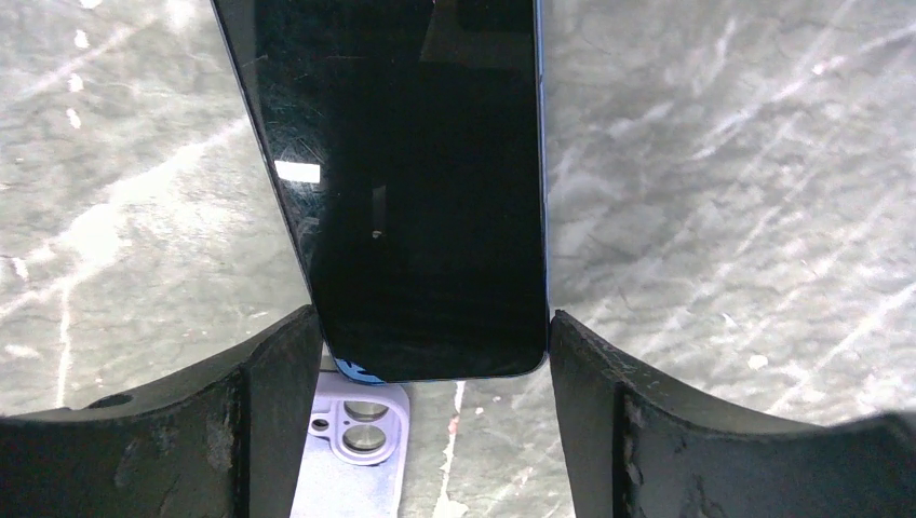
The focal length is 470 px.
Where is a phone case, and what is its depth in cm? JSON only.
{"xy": [351, 475], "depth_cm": 19.2}
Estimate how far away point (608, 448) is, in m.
0.09
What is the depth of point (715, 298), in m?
0.17
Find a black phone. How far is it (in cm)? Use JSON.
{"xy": [392, 83], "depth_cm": 11.0}
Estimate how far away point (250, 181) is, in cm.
12.8
